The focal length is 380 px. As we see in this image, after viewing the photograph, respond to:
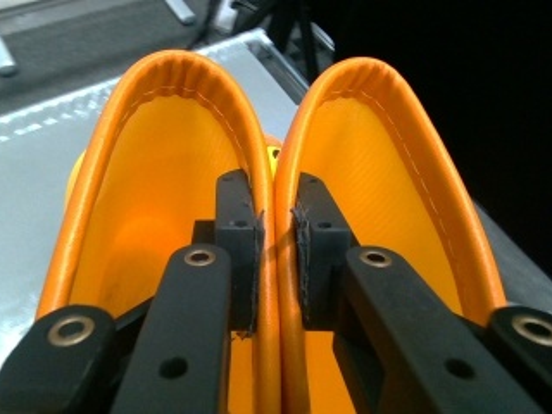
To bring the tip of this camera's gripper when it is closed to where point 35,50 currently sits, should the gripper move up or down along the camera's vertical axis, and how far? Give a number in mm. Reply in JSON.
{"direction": "up", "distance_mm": 656}

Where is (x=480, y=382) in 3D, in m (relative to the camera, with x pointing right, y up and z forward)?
(0.027, -0.023, 0.052)

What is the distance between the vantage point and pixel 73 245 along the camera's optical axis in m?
0.089

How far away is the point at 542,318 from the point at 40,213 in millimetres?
353

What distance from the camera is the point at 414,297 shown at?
6.8cm

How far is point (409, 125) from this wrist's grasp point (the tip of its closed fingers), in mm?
101

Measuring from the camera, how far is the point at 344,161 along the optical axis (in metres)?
0.183

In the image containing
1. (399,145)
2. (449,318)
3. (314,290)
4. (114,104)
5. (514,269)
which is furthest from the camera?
(514,269)

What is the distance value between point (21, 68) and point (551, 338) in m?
1.833

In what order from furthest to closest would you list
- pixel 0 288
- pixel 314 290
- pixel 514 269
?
pixel 514 269 > pixel 0 288 > pixel 314 290

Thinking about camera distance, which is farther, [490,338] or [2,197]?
[2,197]

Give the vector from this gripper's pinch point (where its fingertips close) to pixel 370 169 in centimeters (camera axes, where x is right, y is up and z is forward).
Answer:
(5.0, 1.3, 7.7)

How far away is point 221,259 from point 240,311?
1.6 centimetres

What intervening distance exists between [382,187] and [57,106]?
330 millimetres

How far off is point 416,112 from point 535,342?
0.130 m

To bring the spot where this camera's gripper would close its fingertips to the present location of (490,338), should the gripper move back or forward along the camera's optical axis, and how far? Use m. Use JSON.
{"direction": "back", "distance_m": 0.040}

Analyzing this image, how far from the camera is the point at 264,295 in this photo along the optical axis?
0.284 feet

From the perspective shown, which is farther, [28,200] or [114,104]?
[28,200]

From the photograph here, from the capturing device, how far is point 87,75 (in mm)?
1502

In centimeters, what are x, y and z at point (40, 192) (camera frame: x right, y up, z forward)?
(-21.3, 1.3, 32.0)

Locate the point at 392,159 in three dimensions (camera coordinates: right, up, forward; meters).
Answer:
(0.055, 0.023, 0.184)

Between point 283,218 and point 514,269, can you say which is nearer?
point 283,218

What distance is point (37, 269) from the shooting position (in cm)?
29.4

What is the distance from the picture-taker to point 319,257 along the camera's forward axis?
0.085m

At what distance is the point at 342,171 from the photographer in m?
0.184

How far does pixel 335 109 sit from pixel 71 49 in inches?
69.65

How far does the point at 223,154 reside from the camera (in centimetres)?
16.3
